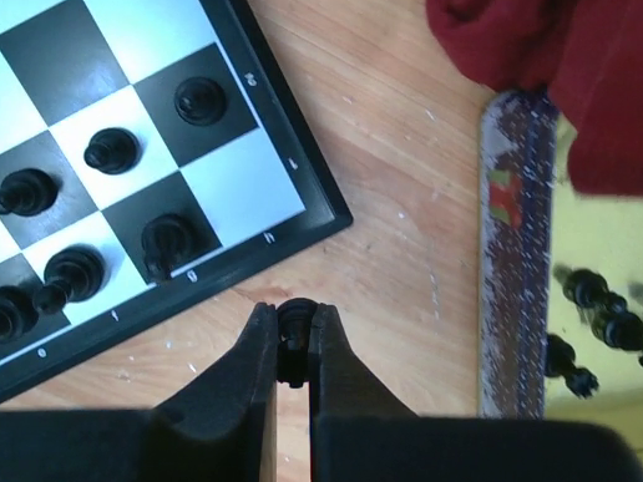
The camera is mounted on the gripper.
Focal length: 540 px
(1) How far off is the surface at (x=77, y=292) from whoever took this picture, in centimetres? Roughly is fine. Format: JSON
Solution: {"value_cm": 18}
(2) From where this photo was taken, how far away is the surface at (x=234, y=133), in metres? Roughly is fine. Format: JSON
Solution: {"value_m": 0.18}
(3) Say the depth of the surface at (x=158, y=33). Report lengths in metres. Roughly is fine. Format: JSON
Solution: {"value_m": 0.17}
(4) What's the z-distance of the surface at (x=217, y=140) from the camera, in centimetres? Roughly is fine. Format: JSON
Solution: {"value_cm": 18}
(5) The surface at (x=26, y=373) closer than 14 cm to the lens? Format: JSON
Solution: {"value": false}
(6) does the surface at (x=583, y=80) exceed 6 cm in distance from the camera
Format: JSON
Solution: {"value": true}
